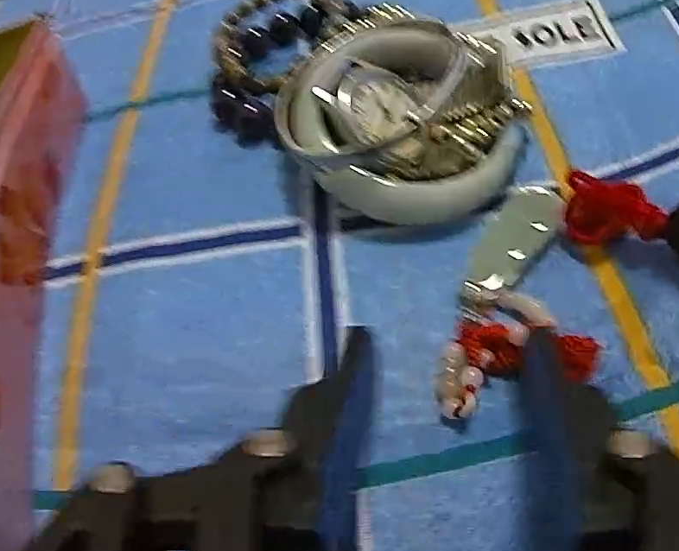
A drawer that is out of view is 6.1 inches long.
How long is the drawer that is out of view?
The drawer is 6.1 inches long.

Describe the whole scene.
Several pieces of jewelry, including bracelets, a watch and a pendant with red cord, lie on a blue cloth crossed by colored stripes. A pinkish-red object stands at the left edge, and the dark jaws of a gripper reach in from the bottom.

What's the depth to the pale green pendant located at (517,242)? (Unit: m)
approximately 0.142 meters

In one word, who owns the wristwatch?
Unknown

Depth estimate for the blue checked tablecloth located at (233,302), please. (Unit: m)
approximately 0.151 meters

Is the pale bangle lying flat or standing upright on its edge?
The pale bangle is lying flat on the cloth.

